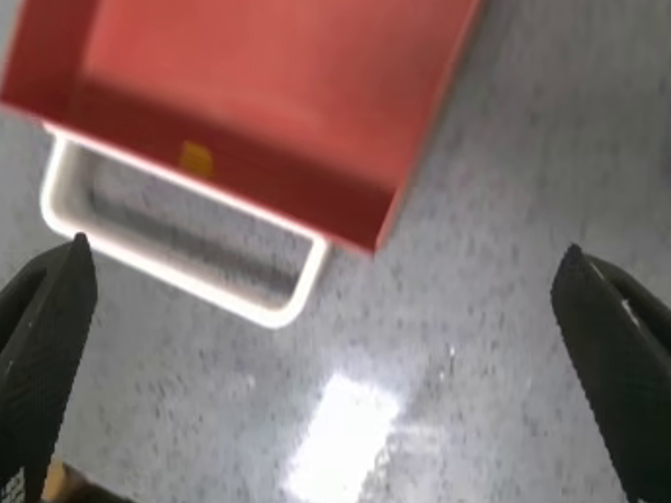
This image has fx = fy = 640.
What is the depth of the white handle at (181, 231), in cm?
32.8
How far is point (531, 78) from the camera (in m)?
0.295
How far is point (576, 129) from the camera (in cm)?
29.3
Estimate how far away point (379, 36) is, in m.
0.311
